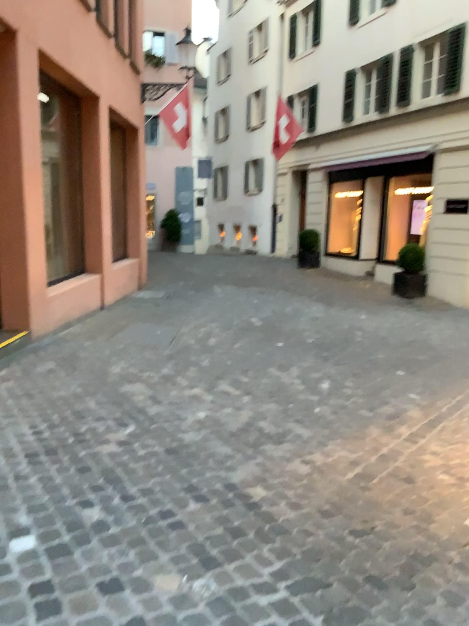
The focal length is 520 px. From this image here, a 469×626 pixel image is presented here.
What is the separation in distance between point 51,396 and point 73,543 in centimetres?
194

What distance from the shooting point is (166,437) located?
3297 mm

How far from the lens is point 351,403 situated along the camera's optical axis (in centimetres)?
463

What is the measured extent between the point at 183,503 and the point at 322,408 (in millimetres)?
2162

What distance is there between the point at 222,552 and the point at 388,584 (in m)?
0.66

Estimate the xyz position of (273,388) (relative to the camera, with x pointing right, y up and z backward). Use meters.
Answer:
(0.37, -0.77, -4.83)

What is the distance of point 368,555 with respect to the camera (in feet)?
7.32

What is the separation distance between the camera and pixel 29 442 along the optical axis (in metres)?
3.02

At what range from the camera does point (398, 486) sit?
119 inches

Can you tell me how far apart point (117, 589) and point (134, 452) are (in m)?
1.21

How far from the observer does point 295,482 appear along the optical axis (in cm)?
292

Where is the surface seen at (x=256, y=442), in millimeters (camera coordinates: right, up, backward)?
(151, -898, -3432)

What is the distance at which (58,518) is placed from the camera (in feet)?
7.38

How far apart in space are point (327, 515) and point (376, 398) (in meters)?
2.46

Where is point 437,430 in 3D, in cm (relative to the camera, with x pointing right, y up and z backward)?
(160, -98, -410)

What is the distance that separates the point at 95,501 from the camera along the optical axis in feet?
7.95

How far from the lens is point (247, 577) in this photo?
6.49 ft
